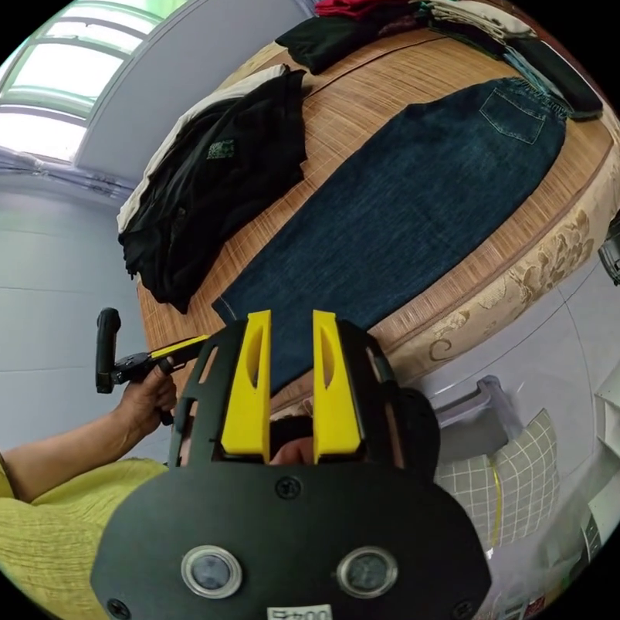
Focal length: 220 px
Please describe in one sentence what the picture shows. A person in a yellow-green top holds a gripper device over a bed with a woven mat, on which a pair of trousers and other garments are laid out.
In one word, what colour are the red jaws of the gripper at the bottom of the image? Yellow
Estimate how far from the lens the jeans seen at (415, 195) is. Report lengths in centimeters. The depth of the jeans seen at (415, 195) is 32.9 cm.
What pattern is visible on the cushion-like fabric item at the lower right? It has a grid pattern of pale lines.
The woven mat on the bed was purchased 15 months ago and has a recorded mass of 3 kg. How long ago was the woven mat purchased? 15 months ago
